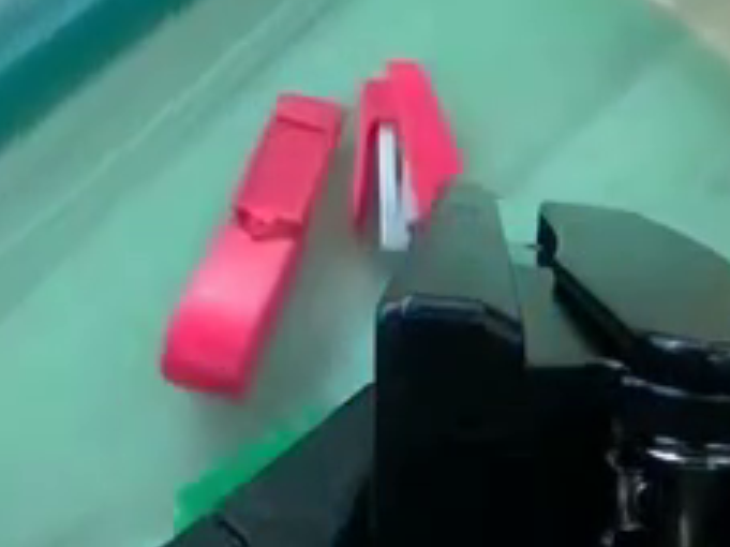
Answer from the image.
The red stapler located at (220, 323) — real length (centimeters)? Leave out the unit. 7.0
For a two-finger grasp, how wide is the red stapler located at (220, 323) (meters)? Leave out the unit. 0.017
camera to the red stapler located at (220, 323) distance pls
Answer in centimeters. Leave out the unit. 21.1
